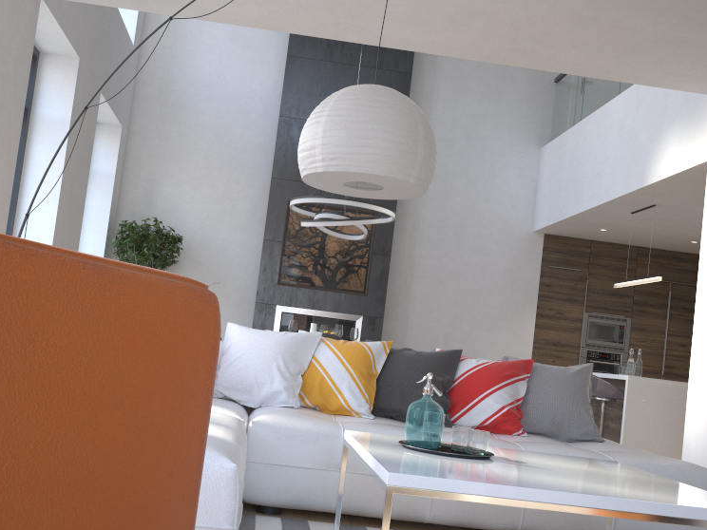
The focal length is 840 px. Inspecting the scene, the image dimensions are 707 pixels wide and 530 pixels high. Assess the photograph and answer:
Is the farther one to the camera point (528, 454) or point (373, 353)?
point (373, 353)

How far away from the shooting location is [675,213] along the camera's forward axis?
27.6ft

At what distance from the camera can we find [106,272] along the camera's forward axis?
0.73 m

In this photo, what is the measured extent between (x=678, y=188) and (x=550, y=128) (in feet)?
11.0

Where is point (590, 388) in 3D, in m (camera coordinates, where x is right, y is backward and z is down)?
(1.30, -4.64, 0.68)

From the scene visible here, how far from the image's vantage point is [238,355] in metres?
4.31

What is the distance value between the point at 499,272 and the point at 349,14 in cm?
528

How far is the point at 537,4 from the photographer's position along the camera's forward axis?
17.2 feet

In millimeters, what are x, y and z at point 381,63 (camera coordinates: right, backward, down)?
(329, -10090, -2393)

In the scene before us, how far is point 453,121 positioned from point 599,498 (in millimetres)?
8577

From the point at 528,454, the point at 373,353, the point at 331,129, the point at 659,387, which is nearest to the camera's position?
the point at 528,454

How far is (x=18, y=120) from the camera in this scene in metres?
5.79

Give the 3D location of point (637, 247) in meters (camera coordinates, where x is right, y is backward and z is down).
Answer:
(3.51, -10.57, -0.21)

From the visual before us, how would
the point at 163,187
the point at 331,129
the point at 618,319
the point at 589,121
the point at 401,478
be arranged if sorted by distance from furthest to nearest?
the point at 618,319 → the point at 163,187 → the point at 589,121 → the point at 331,129 → the point at 401,478

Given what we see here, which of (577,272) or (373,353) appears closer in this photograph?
(373,353)

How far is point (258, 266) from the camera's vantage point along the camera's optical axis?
10.0 metres

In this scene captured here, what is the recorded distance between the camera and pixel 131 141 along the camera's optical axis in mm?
9989

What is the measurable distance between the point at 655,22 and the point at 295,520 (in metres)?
3.79

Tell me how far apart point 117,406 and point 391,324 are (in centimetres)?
945

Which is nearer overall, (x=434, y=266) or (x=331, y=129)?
(x=331, y=129)

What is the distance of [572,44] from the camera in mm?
5800

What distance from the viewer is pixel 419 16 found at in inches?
221

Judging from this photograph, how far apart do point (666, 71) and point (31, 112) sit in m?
5.09
